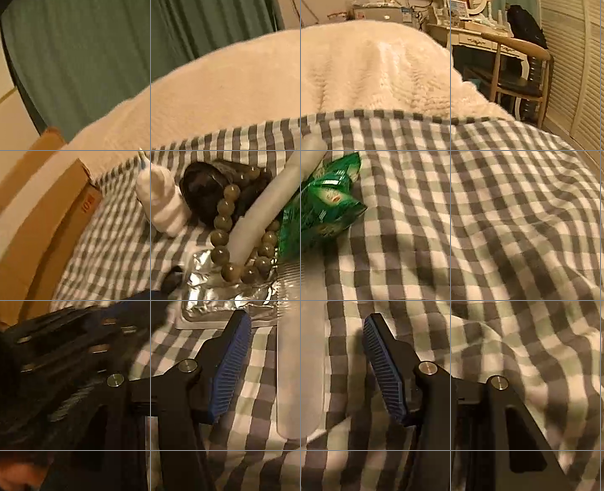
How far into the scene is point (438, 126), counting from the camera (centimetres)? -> Close to 19 centimetres.
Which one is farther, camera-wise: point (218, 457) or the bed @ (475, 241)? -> The bed @ (475, 241) is further.
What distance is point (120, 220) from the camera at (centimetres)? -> Estimated at 24 centimetres.
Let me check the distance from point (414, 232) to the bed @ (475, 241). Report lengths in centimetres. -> approx 5 centimetres
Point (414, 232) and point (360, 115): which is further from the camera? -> That's point (360, 115).
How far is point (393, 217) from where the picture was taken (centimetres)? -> About 15 centimetres.
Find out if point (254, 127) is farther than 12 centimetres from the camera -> yes
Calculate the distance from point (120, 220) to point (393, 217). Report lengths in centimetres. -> roughly 28 centimetres
